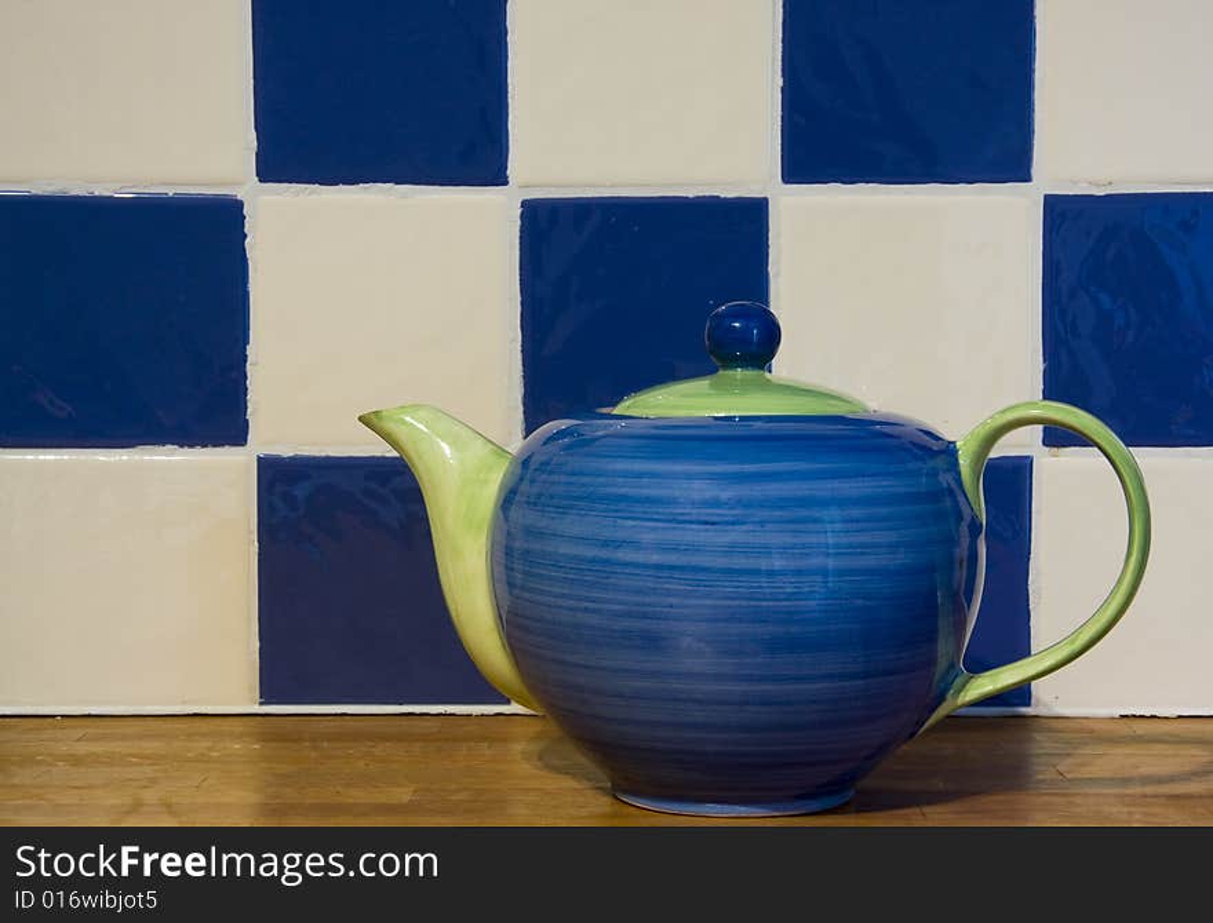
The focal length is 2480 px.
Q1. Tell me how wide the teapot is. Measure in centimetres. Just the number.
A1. 22.1

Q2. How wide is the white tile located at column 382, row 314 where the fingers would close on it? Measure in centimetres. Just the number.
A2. 10.0

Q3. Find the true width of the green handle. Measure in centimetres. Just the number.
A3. 5.6

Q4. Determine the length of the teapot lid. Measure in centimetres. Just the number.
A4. 8.4

